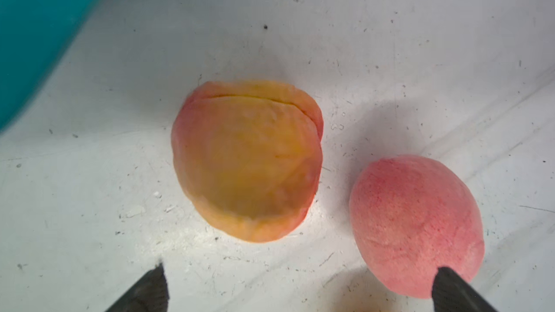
Operator: I need the width of the orange-pink peach.
Robot: ~6.2 centimeters
Operator: Please tell me the depth of the orange-pink peach as seen from the camera.
Robot: ~11.1 centimeters
